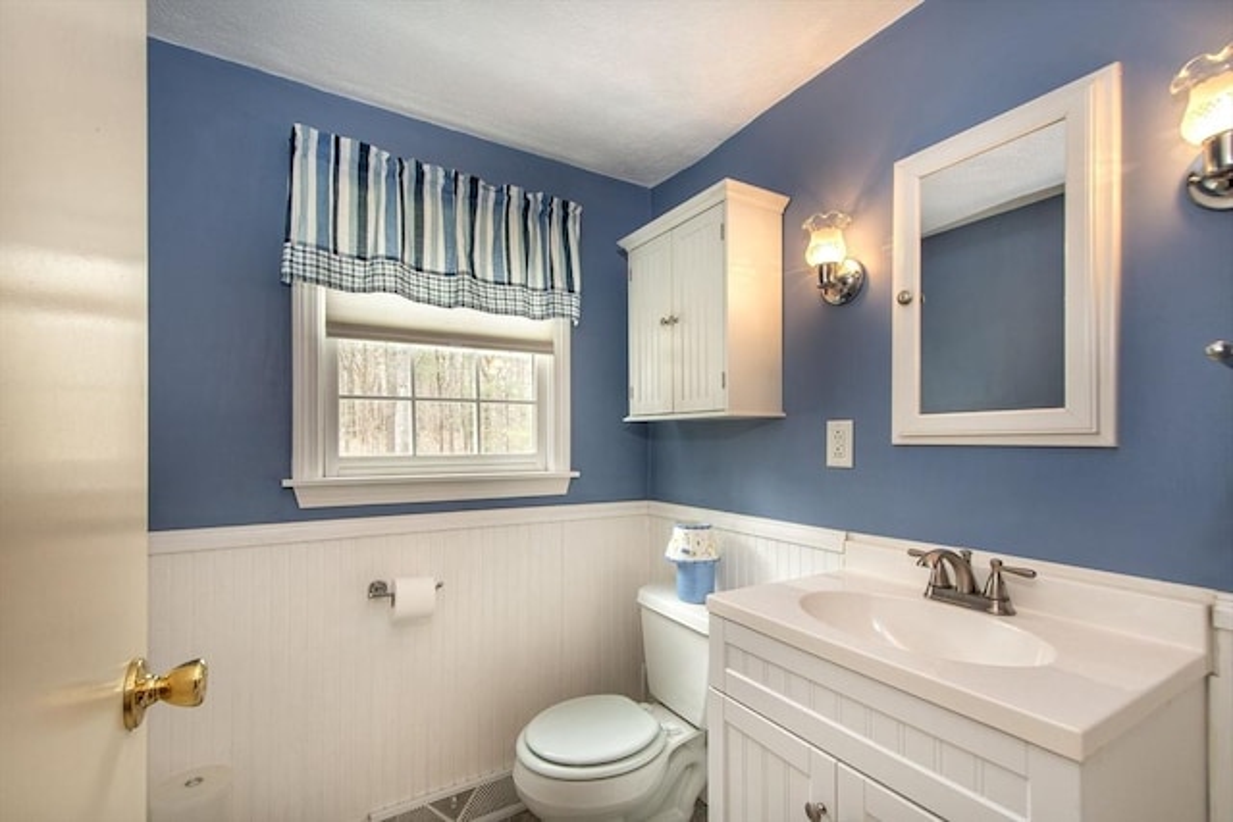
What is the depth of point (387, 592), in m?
1.729
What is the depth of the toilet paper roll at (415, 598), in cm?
172.3
